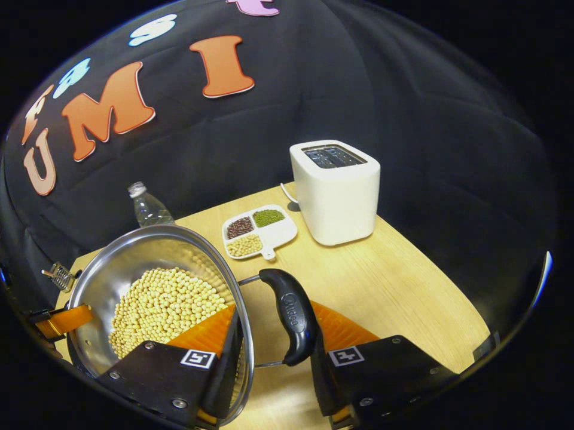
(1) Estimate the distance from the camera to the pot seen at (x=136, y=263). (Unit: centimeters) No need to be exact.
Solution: 19
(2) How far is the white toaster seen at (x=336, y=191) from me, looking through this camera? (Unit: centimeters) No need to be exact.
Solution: 27
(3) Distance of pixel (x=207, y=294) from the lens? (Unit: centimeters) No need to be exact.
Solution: 17
